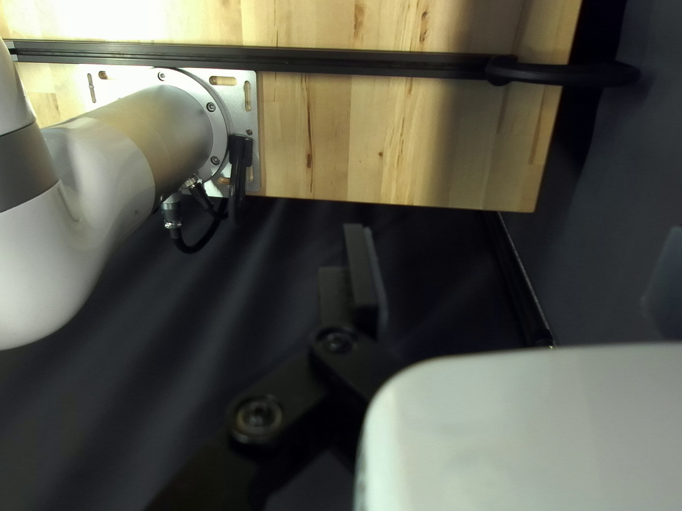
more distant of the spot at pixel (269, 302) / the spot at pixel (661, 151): The spot at pixel (269, 302).
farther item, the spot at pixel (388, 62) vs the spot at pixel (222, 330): The spot at pixel (222, 330).
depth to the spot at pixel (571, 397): 3 in.
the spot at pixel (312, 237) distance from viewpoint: 37 in.
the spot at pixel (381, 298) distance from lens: 4 in.
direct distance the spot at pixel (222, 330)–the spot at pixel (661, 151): 21 in.
